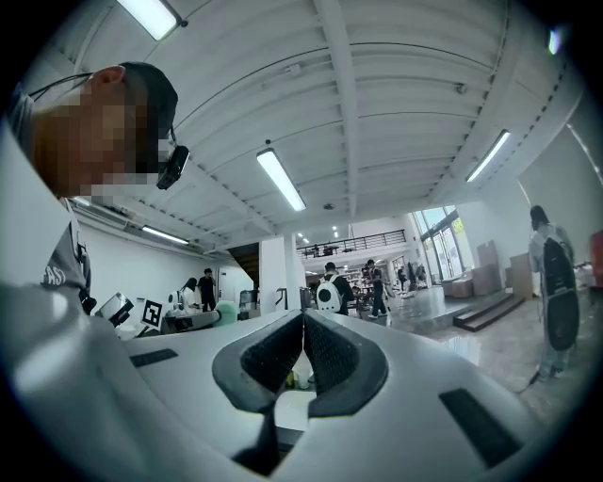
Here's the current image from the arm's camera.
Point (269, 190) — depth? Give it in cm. 222.8
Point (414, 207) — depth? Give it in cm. 267.1
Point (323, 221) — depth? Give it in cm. 318.5
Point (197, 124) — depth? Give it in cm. 100.8
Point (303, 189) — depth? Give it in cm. 230.6
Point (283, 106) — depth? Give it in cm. 103.9
